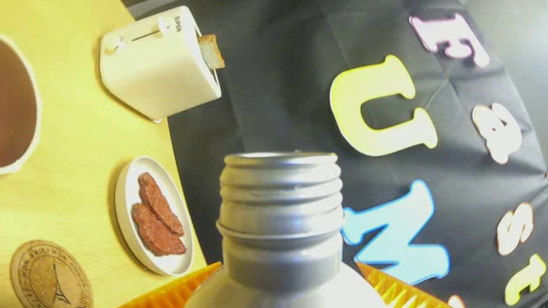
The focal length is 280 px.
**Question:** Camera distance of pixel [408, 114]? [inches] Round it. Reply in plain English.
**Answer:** Relative to the camera, pixel [408, 114] sits at a depth of 29 in.

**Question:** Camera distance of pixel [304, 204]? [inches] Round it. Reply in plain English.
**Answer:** Relative to the camera, pixel [304, 204] sits at a depth of 3 in.

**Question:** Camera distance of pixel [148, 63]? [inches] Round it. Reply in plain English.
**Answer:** Relative to the camera, pixel [148, 63] sits at a depth of 16 in.

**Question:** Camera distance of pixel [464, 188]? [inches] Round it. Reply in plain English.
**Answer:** Relative to the camera, pixel [464, 188] sits at a depth of 27 in.

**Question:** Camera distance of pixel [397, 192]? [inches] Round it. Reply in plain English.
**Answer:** Relative to the camera, pixel [397, 192] sits at a depth of 27 in.

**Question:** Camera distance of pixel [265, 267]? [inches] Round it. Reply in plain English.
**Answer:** Relative to the camera, pixel [265, 267] sits at a depth of 3 in.

